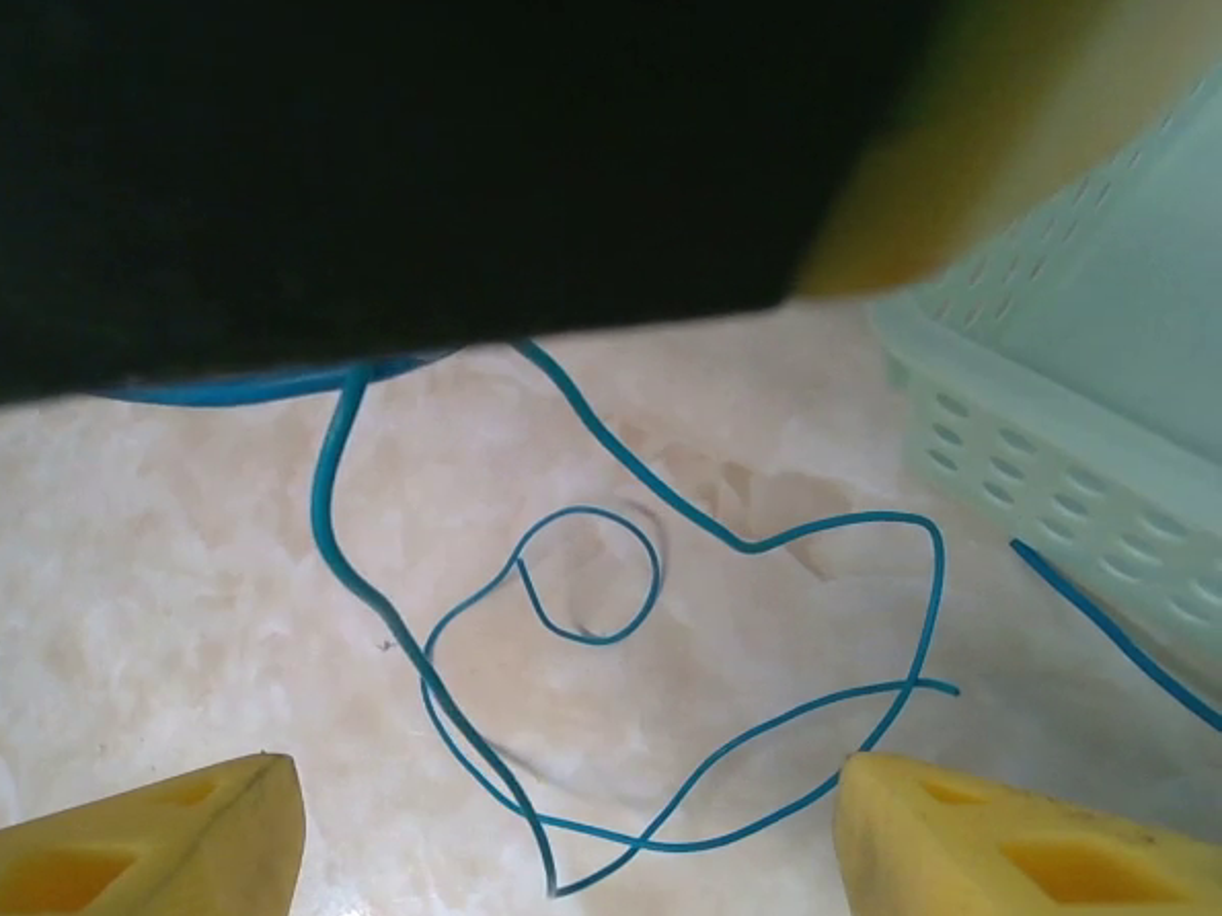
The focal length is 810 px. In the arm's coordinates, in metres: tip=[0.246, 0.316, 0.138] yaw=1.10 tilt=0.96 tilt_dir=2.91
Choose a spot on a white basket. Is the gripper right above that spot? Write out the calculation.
White basket: pixel (1060, 362)
Going straight down, the gripper lands at: (726, 851)
Offset right in the image ≈ 0.104 m
Offset up in the image ≈ 0.121 m
Image right, in the arm's axes = (cos(yaw), sin(yaw)) = (cos(1.10), sin(1.10)) = (0.454, 0.891)
Image up, in the arm's axes = (-sin(yaw), cos(yaw)) = (-0.891, 0.454)
Move = offset right × image right + offset up × image up = 0.104 × (0.454, 0.891) + 0.121 × (-0.891, 0.454) = (-0.061, 0.148) m
New position = tip + move = (0.246, 0.316) + (-0.061, 0.148) = (0.185, 0.464) m
Length of the move = √((-0.061)² + 0.148²) = 0.160 m
Lined up (within 0.02 m)? 0.160 ≥ 0.02, so no
